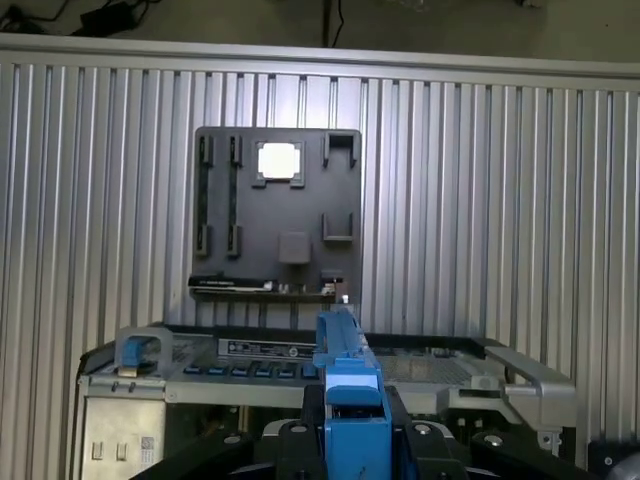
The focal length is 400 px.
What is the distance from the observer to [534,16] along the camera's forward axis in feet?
4.52

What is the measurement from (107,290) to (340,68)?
1.315 ft

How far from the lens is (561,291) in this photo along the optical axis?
0.49 meters

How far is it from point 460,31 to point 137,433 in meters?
1.52

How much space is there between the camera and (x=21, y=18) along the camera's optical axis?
130.3cm

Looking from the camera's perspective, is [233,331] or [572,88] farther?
[572,88]

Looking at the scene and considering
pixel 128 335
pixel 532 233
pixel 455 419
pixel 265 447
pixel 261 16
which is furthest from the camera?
pixel 261 16

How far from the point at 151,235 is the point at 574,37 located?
1.60 meters

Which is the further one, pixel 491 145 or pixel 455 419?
pixel 491 145

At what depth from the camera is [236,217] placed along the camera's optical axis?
481mm

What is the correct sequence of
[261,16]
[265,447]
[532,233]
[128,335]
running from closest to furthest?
[265,447]
[128,335]
[532,233]
[261,16]

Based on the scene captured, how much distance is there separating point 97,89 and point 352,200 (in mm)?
348

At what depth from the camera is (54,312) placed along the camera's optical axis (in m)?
0.49

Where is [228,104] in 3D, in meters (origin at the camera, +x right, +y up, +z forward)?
(-0.113, 0.175, 0.489)

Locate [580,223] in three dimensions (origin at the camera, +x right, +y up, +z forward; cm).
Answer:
(33.3, 2.7, 49.7)

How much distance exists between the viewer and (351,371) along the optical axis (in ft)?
0.39

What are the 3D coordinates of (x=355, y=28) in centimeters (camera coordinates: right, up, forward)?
(12.5, 74.6, 134.9)

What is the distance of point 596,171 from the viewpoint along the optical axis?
1.641 ft

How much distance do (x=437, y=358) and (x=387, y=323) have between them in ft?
0.25

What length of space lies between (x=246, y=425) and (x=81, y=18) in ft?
4.79

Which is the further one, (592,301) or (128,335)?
(592,301)

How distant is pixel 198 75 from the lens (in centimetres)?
49.0

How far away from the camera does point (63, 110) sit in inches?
19.18
